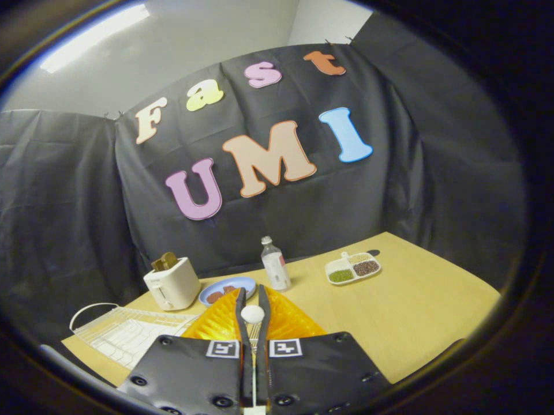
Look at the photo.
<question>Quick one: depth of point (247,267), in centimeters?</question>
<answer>about 93.8 cm</answer>
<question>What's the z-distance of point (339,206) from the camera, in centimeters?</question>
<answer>about 83.7 cm</answer>
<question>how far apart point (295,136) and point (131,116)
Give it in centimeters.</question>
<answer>about 124.1 cm</answer>
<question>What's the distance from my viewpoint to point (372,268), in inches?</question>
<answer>about 18.7 in</answer>
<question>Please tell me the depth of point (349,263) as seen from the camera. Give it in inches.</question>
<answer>about 22.1 in</answer>
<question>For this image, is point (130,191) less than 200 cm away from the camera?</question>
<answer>yes</answer>
